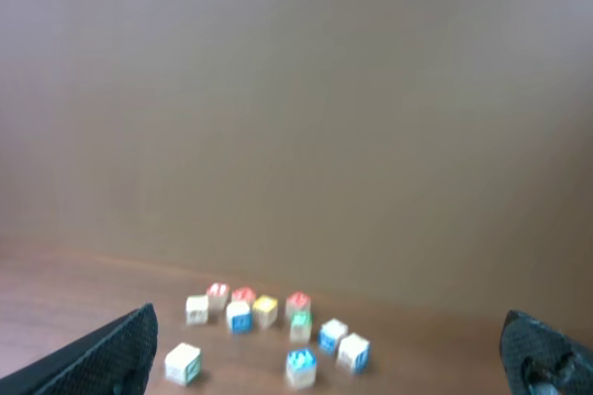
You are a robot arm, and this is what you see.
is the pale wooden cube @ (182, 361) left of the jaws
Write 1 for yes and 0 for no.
1

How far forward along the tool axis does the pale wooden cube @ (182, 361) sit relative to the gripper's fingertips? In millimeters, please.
233

